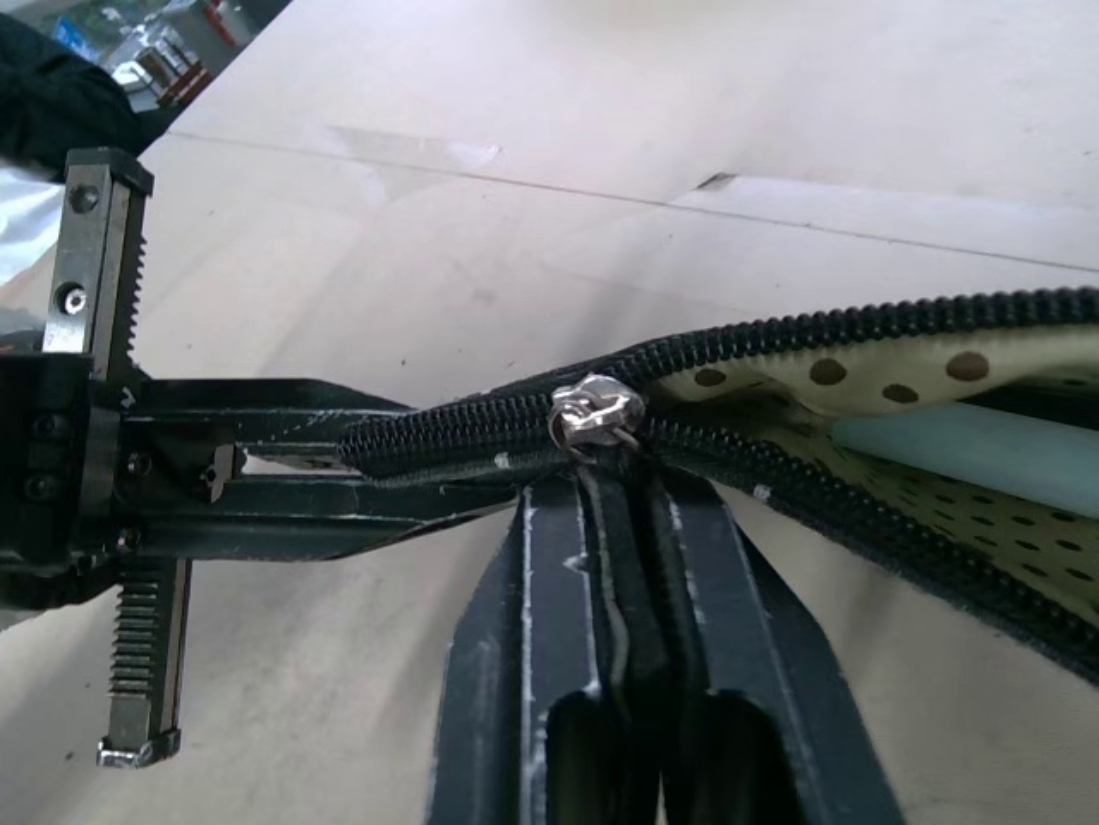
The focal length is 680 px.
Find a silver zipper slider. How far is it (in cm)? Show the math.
Pixel: (596, 413)
Edges: (550, 429), (644, 403)
Size in pixels = sqrt((644 - 550)^2 + (429 - 403)^2) = 98 px
True size ≈ 1.3 cm
Depth = focal length * true size / size in pixels = 680 * 1.3 / 98 = 9.0 cm
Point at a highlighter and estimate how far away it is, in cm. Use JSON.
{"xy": [962, 449], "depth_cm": 7.9}
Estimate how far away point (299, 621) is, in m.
0.211
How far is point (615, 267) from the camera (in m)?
0.245
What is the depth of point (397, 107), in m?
0.385
